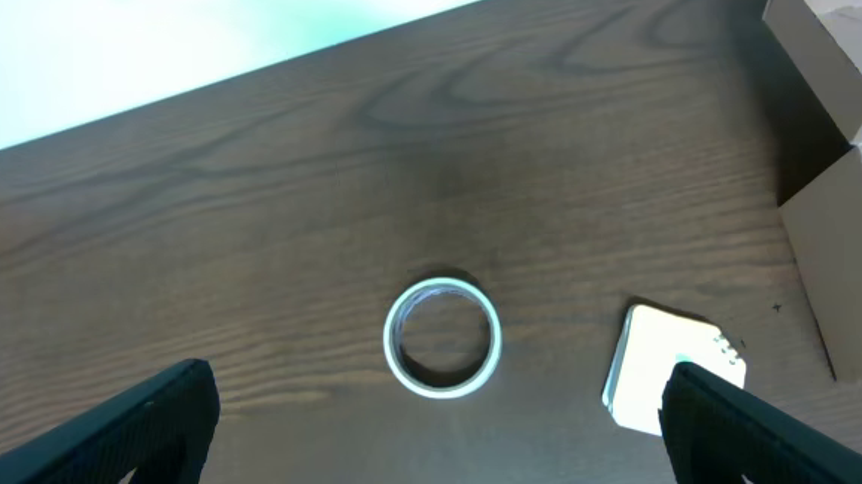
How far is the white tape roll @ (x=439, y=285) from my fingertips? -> 0.292 m
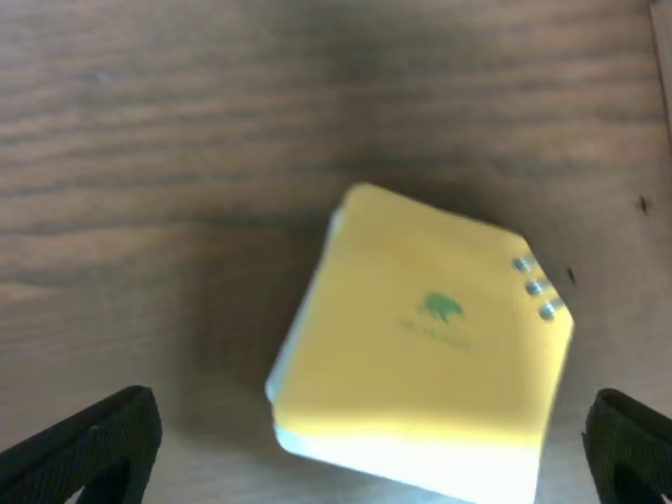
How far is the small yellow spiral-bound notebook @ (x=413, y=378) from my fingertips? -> 0.035 m
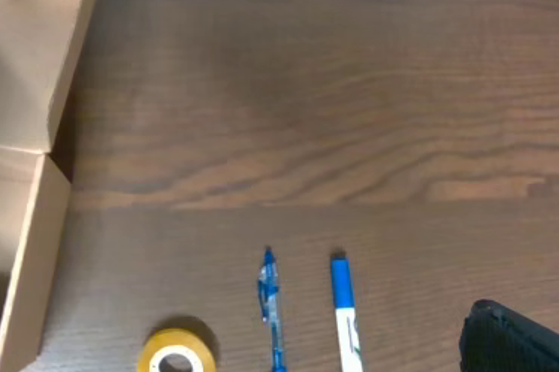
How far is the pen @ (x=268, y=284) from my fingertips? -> 0.300 m
